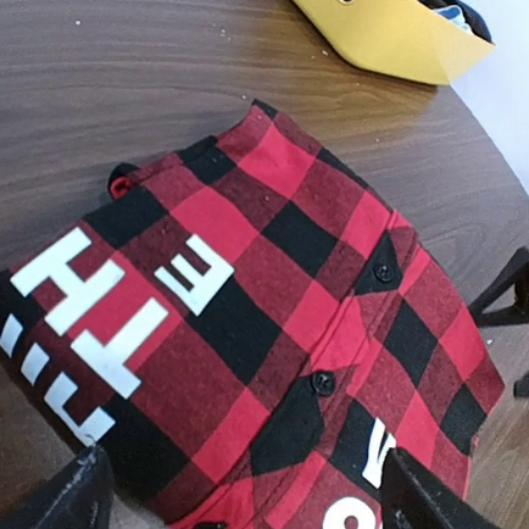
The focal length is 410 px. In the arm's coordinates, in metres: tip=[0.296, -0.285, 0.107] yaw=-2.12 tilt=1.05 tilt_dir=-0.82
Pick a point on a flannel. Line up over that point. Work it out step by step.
Flannel: at (246, 326)
Spot straight below the gripper: (181, 476)
Error right in the picture: about 0.024 m
Error up in the picture: about 0.065 m
Picture right, in the arm's axes = (cos(yaw), sin(yaw)) = (cos(-2.12), sin(-2.12)) = (-0.522, -0.853)
Picture up, in the arm's axes = (-sin(yaw), cos(yaw)) = (0.853, -0.522)
Move = error right * picture right + error up * picture up = 0.024 * (-0.522, -0.853) + 0.065 * (0.853, -0.522) = (0.043, -0.054) m
Goal = tip + move = (0.296, -0.285) + (0.043, -0.054) = (0.339, -0.339) m
Length of the move = sqrt(0.043^2 + (-0.054)^2) = 0.069 m
Lined up already (within 0.02 m)? 0.069 >= 0.02, so no
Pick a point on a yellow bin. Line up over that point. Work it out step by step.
Yellow bin: at (382, 31)
Spot straight below the gripper: (181, 476)
Error right in the picture: about 0.169 m
Error up in the picture: about 0.406 m
Picture right, in the arm's axes = (cos(yaw), sin(yaw)) = (cos(-2.12), sin(-2.12)) = (-0.522, -0.853)
Picture up, in the arm's axes = (-sin(yaw), cos(yaw)) = (0.853, -0.522)
Move = error right * picture right + error up * picture up = 0.169 * (-0.522, -0.853) + 0.406 * (0.853, -0.522) = (0.258, -0.356) m
Goal = tip + move = (0.296, -0.285) + (0.258, -0.356) = (0.554, -0.641) m
Length of the move = sqrt(0.258^2 + (-0.356)^2) = 0.440 m
Lined up already (within 0.02 m)? 0.440 >= 0.02, so no
